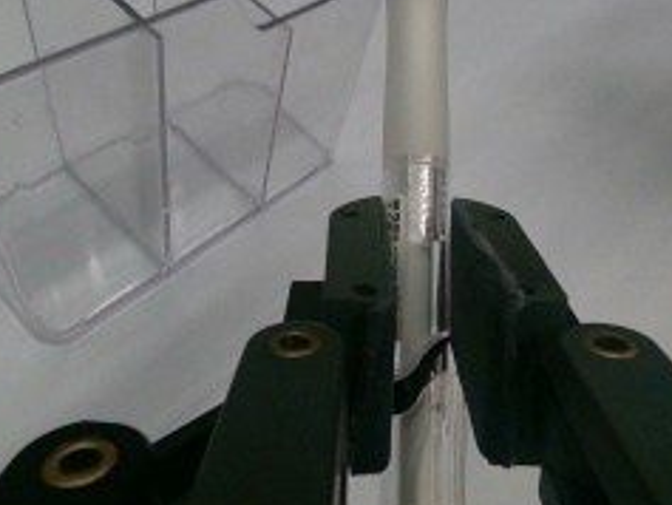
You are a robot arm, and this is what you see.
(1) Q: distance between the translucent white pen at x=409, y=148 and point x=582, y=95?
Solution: 9.9 in
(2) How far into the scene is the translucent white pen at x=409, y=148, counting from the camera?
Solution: 3.6 in
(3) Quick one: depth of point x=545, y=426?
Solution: 3.1 in
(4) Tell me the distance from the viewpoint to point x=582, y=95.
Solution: 12.1 in
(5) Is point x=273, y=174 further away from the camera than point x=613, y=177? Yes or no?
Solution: No
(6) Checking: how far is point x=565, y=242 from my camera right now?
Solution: 9.8 in
